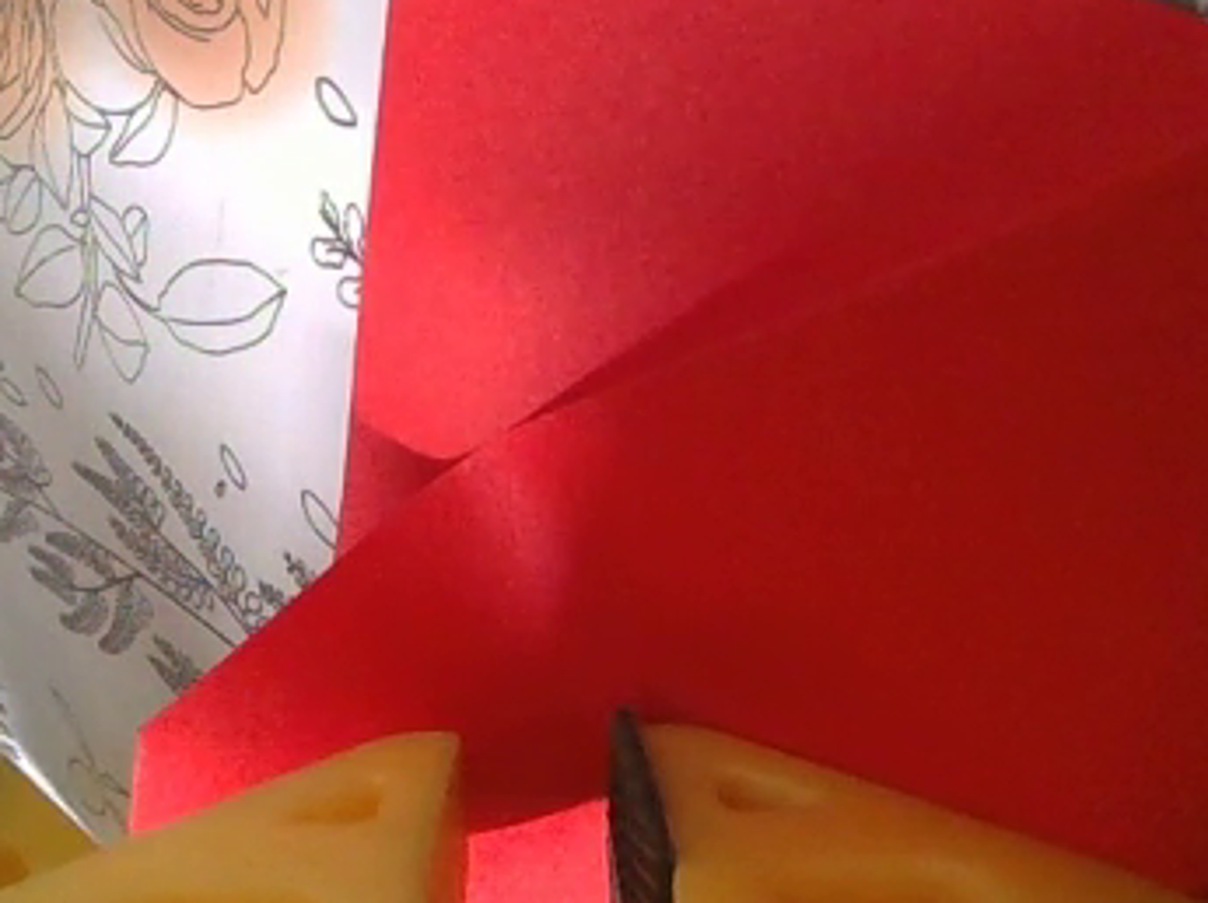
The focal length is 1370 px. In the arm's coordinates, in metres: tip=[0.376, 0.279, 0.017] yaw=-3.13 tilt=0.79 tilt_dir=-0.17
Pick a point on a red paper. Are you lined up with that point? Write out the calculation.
Red paper: at (1136, 477)
Going straight down, the gripper lands at: (553, 789)
Error right in the picture ≈ 0.034 m
Error up in the picture ≈ 0.035 m
Picture right, in the arm's axes = (cos(yaw), sin(yaw)) = (cos(-3.13), sin(-3.13)) = (-1.000, -0.012)
Picture up, in the arm's axes = (-sin(yaw), cos(yaw)) = (0.012, -1.000)
Move = error right · picture right + error up · picture up = 0.034 · (-1.000, -0.012) + 0.035 · (0.012, -1.000) = (-0.034, -0.035) m
New position = tip + move = (0.376, 0.279) + (-0.034, -0.035) = (0.342, 0.244) m
Distance to move = √((-0.034)² + (-0.035)²) = 0.049 m
Lined up (within 0.02 m)? 0.049 ≥ 0.02, so no
